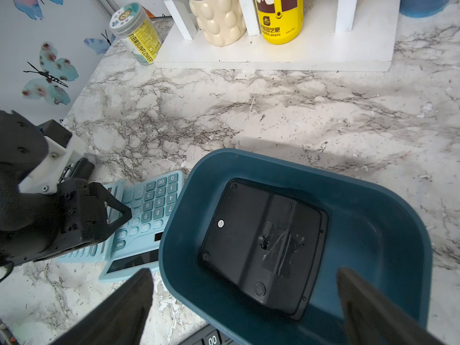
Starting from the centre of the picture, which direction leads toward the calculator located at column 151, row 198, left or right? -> Left
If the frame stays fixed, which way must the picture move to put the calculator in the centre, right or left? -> Right
